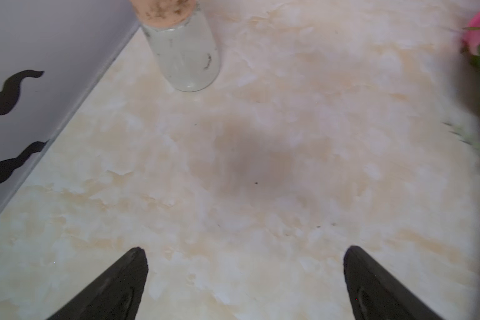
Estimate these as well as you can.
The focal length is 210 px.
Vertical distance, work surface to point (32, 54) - 1 in
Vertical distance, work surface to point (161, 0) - 4 in
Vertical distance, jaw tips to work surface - 4 in
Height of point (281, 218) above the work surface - 0 in
